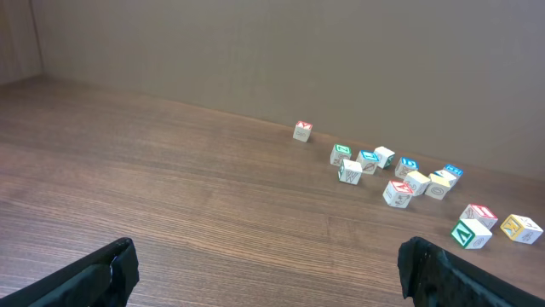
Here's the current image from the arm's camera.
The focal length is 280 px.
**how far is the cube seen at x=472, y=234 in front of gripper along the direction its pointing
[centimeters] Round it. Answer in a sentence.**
The axial distance from the jaws to the cube seen at x=472, y=234 is 22 cm.

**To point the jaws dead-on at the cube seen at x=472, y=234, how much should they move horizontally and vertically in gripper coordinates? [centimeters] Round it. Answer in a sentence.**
In the gripper's frame, pointing the fingers straight at the cube seen at x=472, y=234 calls for a shift of 27 cm to the right and 19 cm down.

